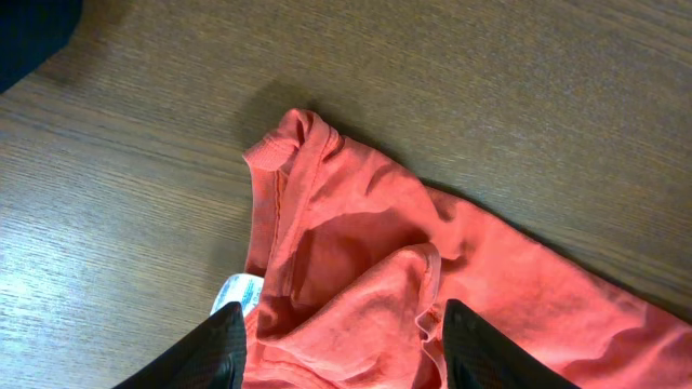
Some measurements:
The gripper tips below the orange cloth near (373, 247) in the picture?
yes

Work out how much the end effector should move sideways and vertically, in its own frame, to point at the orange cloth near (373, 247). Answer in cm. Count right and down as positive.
1.8, 6.1

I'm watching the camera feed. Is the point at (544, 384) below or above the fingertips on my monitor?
below

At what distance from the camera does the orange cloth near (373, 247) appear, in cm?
23.2

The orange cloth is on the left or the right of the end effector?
right

